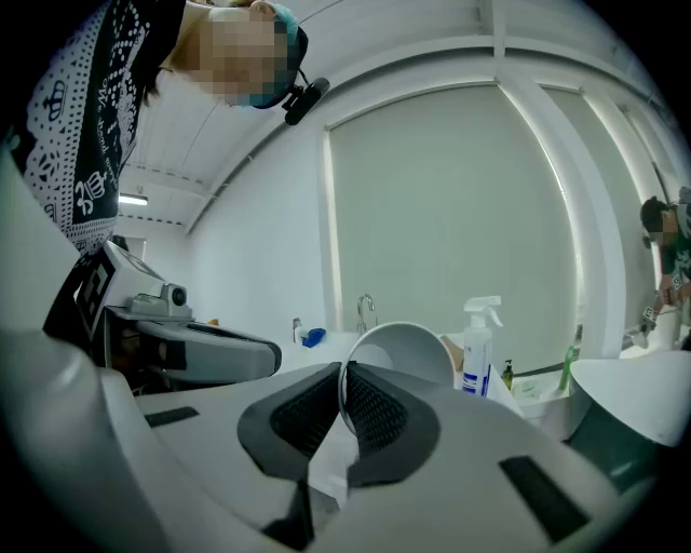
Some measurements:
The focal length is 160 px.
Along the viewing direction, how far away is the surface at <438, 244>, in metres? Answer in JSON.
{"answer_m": 0.806}
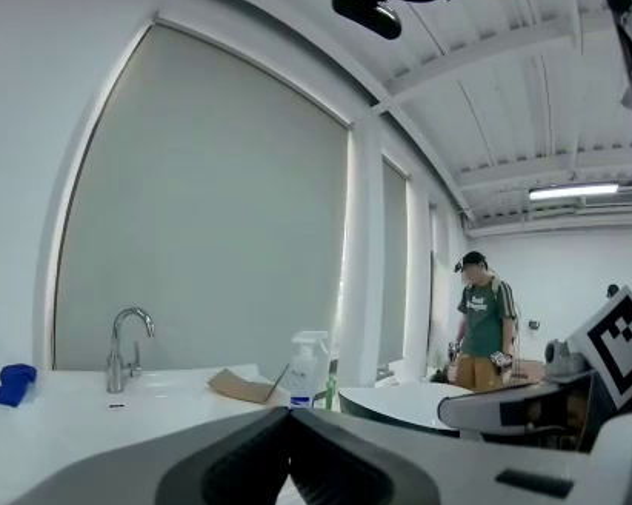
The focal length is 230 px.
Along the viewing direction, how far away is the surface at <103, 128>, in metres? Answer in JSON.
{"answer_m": 0.685}
